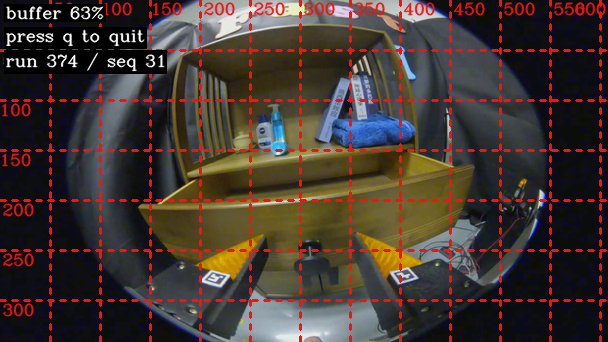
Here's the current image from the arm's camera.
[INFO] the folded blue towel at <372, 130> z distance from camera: 29.4 cm.
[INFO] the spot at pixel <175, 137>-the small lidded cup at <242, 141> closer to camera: The spot at pixel <175, 137>.
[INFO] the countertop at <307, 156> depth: 29.8 cm.
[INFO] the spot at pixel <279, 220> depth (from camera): 14.2 cm.
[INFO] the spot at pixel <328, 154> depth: 30.0 cm.
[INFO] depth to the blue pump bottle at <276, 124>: 54.9 cm.
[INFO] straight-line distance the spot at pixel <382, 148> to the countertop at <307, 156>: 15.1 cm.
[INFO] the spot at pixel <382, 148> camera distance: 29.9 cm.
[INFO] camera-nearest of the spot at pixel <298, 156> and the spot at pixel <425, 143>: The spot at pixel <298, 156>.
